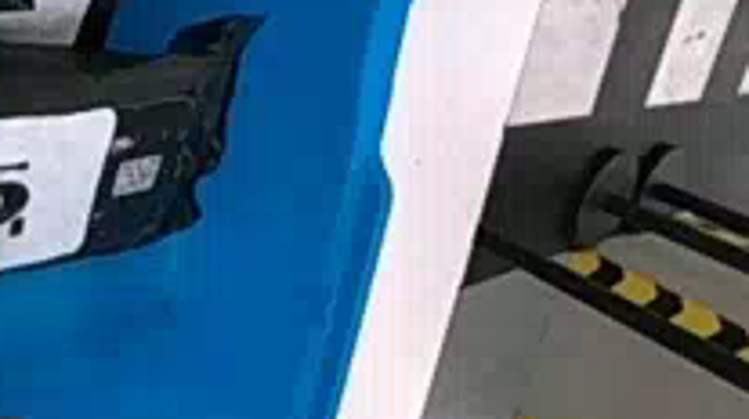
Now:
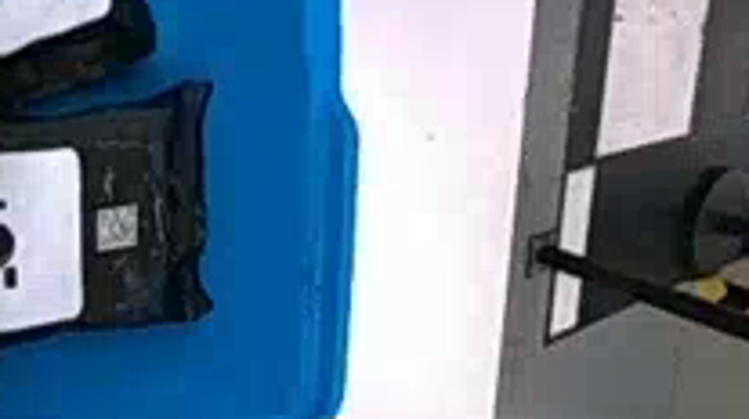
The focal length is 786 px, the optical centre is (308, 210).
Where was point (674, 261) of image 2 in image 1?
[558, 233]
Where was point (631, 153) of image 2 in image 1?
[539, 127]
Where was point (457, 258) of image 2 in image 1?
[419, 272]
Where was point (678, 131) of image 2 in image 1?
[582, 111]
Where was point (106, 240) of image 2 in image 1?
moved
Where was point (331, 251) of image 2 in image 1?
[344, 300]
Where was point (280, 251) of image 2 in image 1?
[291, 292]
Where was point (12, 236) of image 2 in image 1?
moved
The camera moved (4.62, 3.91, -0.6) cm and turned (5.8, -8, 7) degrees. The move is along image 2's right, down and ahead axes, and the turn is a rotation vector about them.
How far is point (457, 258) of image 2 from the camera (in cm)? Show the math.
Match in image 1: (419, 272)
Lens distortion: small
With the camera's turn undone = (419, 272) rotated by (-5.8, 8, -7) degrees = (548, 335)
Parallax in x = 548 − 457 = 91 px
Pixels from centre = 548 − 308 = 240 px
Depth = (focal length × move right − pixels from centre × move ahead) ÷ parallax = (786 × 4.62 − 240 × (-0.6)) ÷ 91 = (3631.32 − (-144)) ÷ 91 = 3775.32 ÷ 91 = 41.5 cm
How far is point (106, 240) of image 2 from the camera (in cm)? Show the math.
Match in image 1: it moved, so can't triangulate
Depth by eye ≈ 25.1 cm
